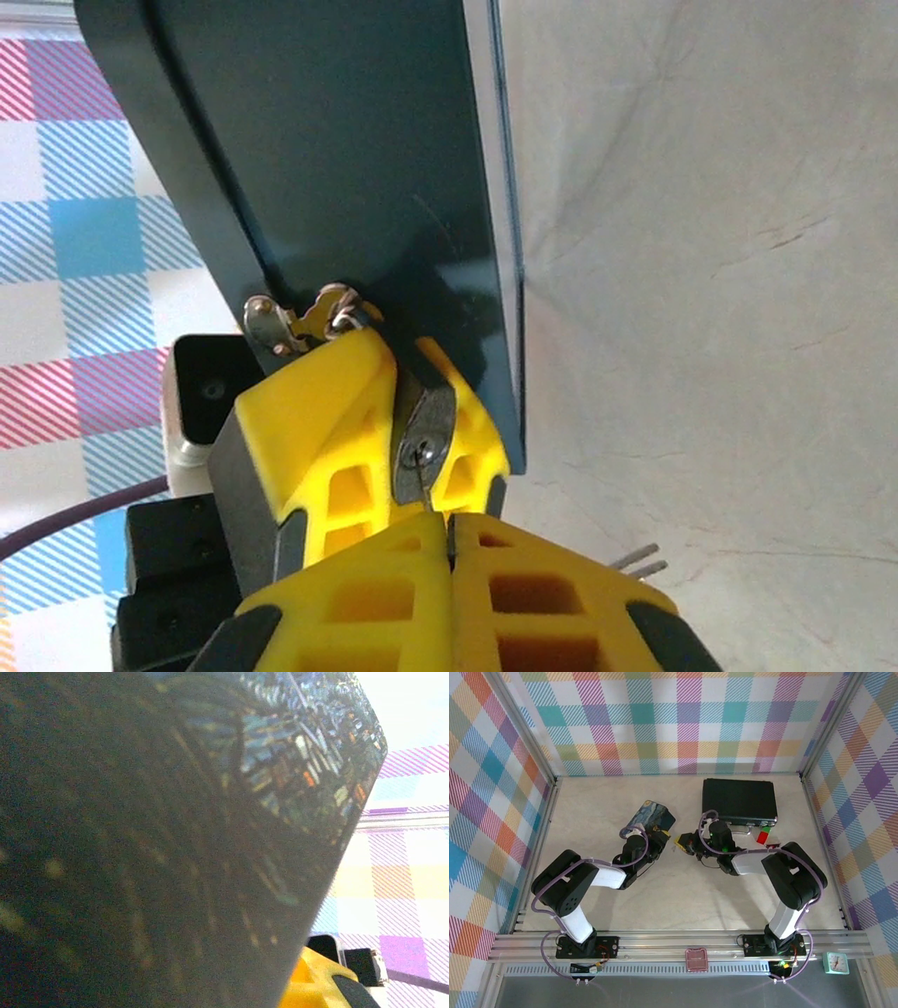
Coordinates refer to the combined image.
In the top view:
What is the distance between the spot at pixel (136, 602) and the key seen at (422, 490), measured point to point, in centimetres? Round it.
about 8 centimetres
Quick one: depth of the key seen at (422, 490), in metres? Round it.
about 0.12 metres
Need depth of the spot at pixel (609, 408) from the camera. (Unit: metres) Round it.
about 0.23 metres
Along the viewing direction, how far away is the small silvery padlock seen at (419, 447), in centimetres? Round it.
about 12 centimetres
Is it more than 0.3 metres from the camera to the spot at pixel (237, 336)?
no
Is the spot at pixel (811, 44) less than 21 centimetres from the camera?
yes
